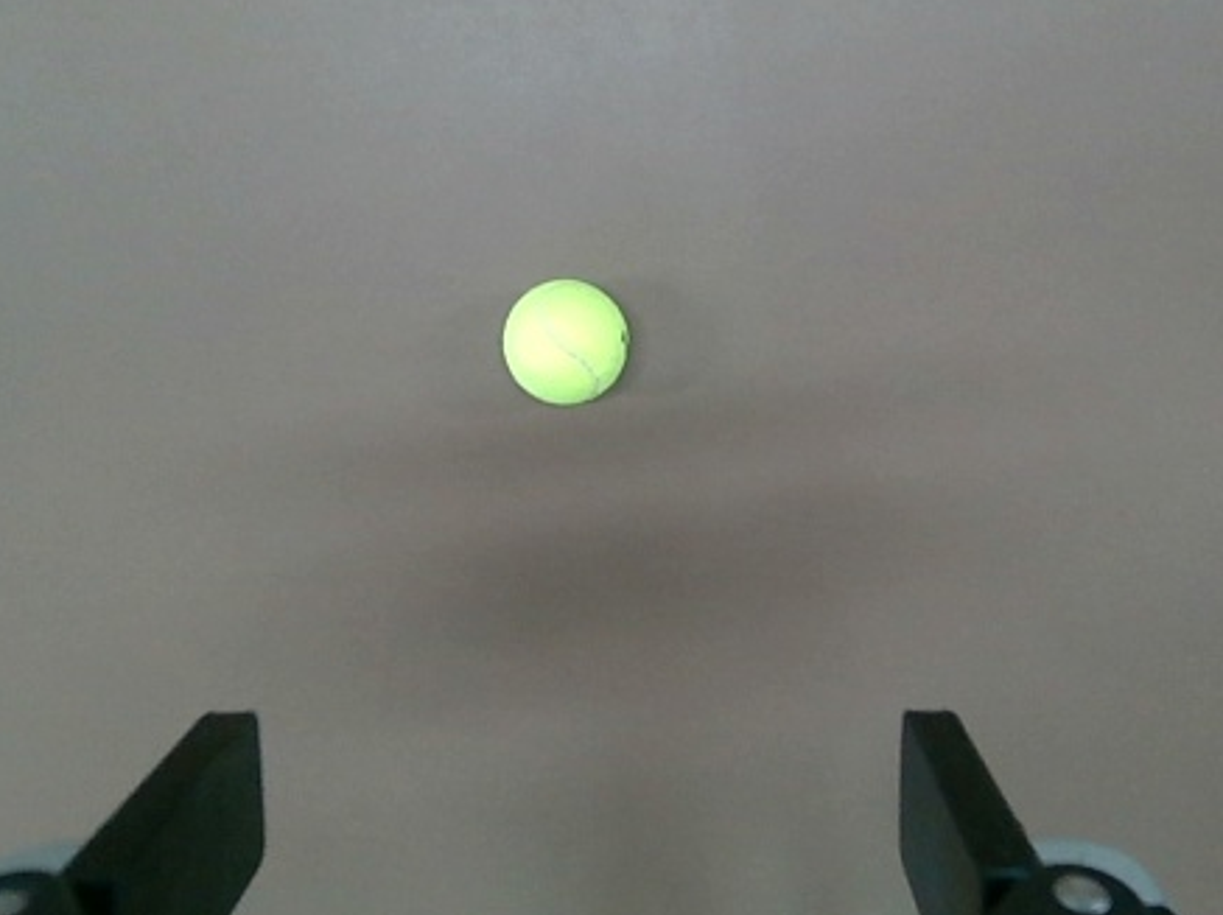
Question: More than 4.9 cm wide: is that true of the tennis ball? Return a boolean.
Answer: True

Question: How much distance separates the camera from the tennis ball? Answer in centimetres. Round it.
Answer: Estimated at 55 cm.

